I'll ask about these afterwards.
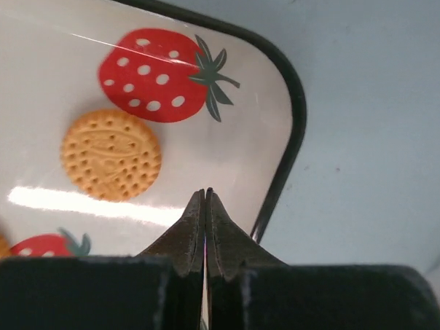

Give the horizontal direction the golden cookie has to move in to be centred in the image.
right
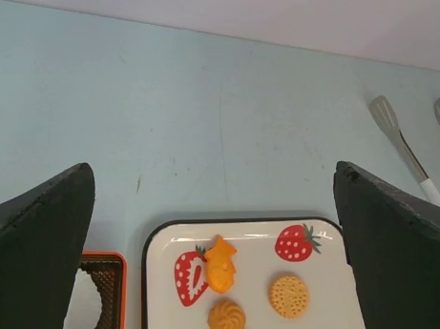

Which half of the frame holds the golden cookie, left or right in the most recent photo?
right
